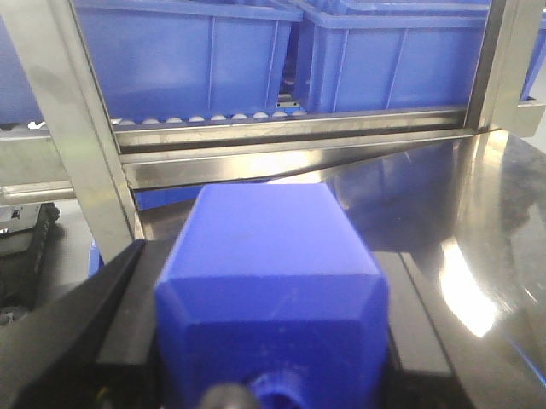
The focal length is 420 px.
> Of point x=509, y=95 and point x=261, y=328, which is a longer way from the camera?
Point x=509, y=95
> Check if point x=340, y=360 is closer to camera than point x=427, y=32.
Yep
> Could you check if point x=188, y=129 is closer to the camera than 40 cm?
Nope
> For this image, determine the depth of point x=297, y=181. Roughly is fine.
61 cm
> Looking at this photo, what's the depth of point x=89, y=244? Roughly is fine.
156 cm
